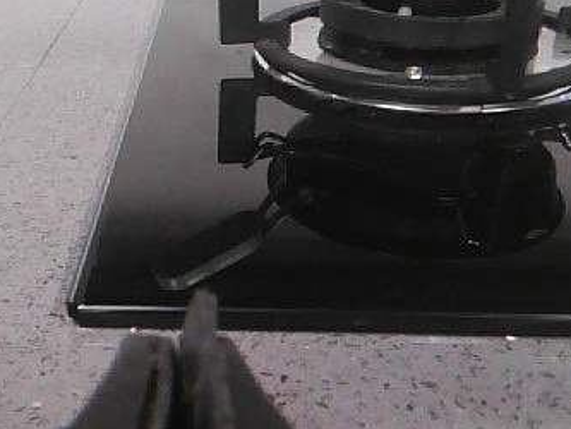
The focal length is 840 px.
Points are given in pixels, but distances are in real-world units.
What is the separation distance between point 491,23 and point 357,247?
163 mm

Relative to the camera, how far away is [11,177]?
33.0cm

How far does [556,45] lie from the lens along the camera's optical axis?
17.79 inches

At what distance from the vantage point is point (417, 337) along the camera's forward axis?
9.68 inches

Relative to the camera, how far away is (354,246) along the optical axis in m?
0.283

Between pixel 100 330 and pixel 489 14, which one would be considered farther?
pixel 489 14

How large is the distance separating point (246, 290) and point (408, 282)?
50 mm

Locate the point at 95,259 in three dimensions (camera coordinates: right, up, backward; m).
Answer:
(-0.062, -0.015, -0.271)

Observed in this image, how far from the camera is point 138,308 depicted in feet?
0.811

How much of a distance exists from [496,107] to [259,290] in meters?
0.177

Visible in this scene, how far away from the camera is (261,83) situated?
0.427 metres

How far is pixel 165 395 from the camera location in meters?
0.105

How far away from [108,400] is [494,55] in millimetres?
336

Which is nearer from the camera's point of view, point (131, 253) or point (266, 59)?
point (131, 253)

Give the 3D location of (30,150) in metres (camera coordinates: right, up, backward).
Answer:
(-0.110, 0.028, -0.354)

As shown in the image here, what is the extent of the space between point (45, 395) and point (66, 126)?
7.54 inches

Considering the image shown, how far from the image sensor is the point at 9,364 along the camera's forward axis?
0.740ft

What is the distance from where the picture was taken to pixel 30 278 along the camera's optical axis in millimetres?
264

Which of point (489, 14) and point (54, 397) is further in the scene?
point (489, 14)

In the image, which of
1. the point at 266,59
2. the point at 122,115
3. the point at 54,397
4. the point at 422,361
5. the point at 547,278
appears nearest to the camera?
the point at 54,397

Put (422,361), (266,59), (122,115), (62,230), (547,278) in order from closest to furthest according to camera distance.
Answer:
(422,361), (547,278), (62,230), (122,115), (266,59)

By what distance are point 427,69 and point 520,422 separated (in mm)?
221

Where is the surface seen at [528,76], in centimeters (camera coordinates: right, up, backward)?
(11.1, 6.3, -40.3)
